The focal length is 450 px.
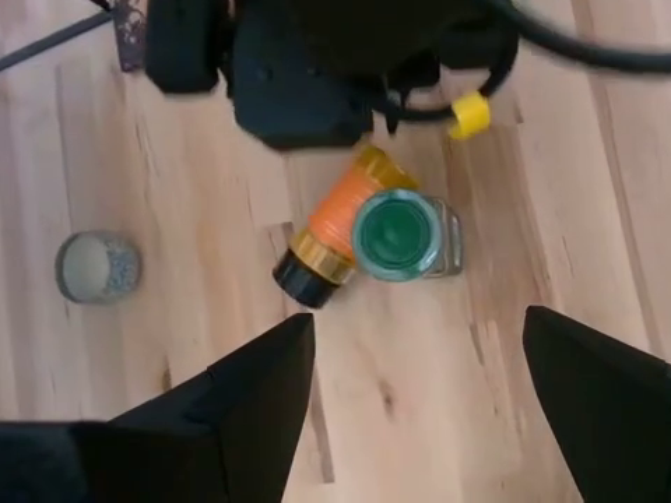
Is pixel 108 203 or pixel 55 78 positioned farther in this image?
pixel 55 78

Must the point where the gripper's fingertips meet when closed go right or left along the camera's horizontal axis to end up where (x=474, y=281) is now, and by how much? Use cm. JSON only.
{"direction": "right", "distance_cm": 7.4}

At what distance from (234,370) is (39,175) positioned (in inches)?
18.18

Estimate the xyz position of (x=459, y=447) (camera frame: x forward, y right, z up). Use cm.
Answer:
(29.7, 8.4, -13.3)

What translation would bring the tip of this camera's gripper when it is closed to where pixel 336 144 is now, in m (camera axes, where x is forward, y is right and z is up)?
(0.085, -0.020, 0.065)

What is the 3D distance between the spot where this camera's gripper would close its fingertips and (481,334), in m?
0.206

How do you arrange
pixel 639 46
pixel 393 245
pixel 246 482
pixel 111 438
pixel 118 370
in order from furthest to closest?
pixel 118 370 > pixel 639 46 > pixel 393 245 > pixel 246 482 > pixel 111 438

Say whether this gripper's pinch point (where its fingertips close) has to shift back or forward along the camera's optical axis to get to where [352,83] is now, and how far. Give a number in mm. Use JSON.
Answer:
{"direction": "forward", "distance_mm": 65}

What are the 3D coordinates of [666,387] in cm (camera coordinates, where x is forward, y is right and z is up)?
(6.2, 4.9, -2.0)

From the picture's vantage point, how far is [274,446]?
0.082 meters

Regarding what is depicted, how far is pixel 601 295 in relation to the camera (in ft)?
0.885

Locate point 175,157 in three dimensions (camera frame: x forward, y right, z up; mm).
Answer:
(393, -132, 79)

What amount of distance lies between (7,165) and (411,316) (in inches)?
16.42

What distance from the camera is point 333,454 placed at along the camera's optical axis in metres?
0.330

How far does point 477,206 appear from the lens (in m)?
0.301

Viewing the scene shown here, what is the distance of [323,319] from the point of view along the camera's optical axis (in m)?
0.338

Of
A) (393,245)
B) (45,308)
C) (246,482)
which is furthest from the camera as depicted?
(45,308)

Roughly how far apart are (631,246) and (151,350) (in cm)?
37.0

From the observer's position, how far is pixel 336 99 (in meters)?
0.174

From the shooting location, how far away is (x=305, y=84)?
0.178 metres

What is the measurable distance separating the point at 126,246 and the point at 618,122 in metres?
0.378

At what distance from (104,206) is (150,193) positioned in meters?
0.051

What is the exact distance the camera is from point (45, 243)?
0.442m

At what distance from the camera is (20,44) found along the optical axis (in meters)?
0.465

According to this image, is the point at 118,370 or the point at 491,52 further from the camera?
the point at 118,370

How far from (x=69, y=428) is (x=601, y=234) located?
11.88 inches
